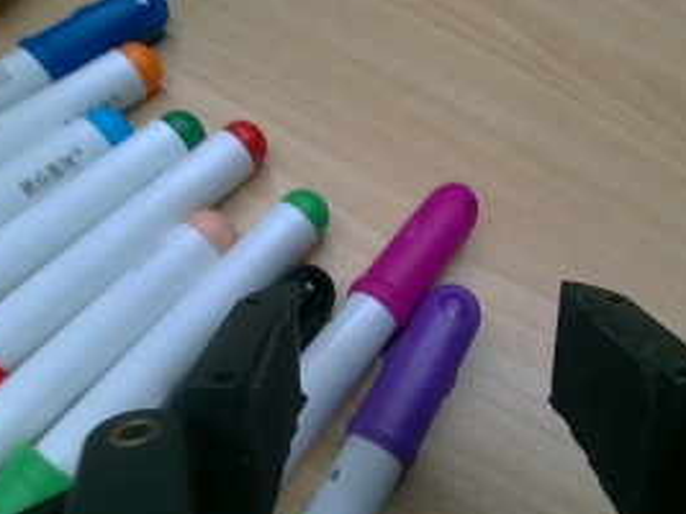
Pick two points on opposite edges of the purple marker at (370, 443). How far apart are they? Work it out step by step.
Physical size: about 1.6 cm
Opposite edges: (348, 431), (409, 464)
Apparent size = sqrt((409 - 348)^2 + (464 - 431)^2) = 69 px
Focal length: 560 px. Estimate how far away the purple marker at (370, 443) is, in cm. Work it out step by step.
Distance = focal length * physical size / apparent size = 560 * 1.6 / 69 = 13.0 cm
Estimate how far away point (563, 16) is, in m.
0.22
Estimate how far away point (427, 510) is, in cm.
13.5
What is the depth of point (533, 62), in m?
0.21
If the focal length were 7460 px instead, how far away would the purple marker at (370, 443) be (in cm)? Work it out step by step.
Distance = focal length * physical size / apparent size = 7460 * 1.6 / 69 = 173.0 cm
